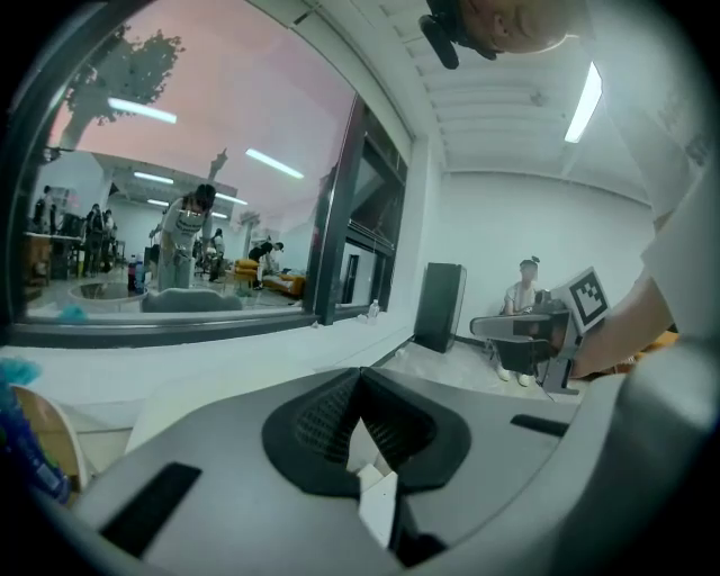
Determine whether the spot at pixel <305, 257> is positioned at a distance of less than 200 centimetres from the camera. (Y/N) Y
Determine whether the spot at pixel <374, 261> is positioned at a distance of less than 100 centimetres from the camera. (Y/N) N
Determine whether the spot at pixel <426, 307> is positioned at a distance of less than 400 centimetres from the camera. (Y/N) Y
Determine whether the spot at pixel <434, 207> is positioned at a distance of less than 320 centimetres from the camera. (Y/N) Y
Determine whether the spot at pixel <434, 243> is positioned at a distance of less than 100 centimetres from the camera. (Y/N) N
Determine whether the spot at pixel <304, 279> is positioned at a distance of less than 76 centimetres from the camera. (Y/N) N
